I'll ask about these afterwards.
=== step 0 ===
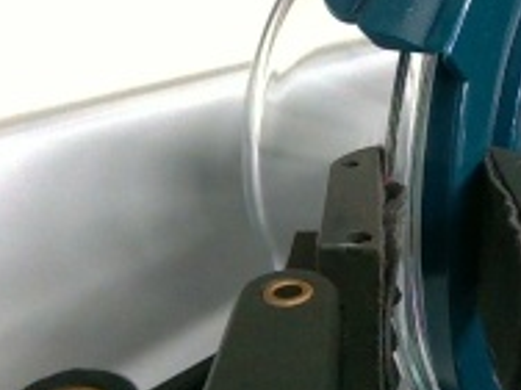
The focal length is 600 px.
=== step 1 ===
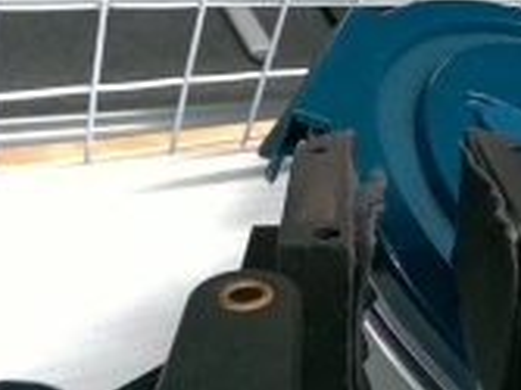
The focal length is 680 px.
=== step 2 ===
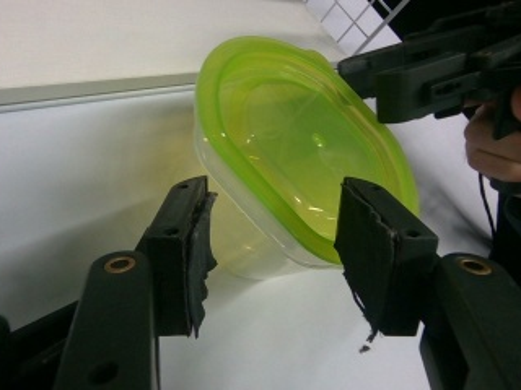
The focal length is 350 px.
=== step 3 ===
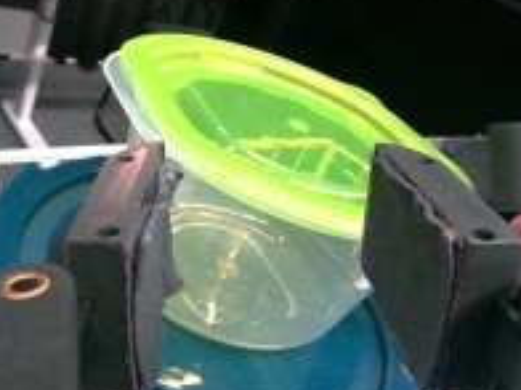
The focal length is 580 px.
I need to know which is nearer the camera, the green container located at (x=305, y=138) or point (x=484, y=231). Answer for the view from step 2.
The green container located at (x=305, y=138) is closer to the camera.
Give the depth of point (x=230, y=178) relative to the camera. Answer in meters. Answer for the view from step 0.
Close to 0.260 m.
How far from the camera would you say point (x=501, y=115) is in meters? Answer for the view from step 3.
Around 1.230 m.
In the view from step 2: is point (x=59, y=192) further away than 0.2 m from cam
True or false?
false
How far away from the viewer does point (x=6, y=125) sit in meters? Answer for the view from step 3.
Close to 1.837 m.
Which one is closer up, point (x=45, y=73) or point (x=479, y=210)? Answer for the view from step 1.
Point (x=479, y=210).
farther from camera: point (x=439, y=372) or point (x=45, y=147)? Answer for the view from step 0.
Point (x=45, y=147), by depth.
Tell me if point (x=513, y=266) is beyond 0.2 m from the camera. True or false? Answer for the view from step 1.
false
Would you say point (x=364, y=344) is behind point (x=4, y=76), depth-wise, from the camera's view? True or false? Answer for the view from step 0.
false
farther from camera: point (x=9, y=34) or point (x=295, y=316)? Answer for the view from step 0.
Probably point (x=9, y=34).
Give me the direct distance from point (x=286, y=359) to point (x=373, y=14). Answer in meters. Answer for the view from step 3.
Around 1.318 m.
